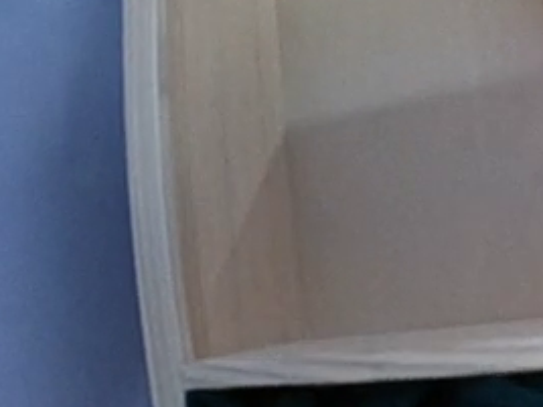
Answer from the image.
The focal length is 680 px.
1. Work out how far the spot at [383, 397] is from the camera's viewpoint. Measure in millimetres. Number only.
95
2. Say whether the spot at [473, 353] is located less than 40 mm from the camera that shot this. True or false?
False
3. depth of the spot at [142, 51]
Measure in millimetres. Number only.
116
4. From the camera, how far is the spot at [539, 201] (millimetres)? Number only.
122
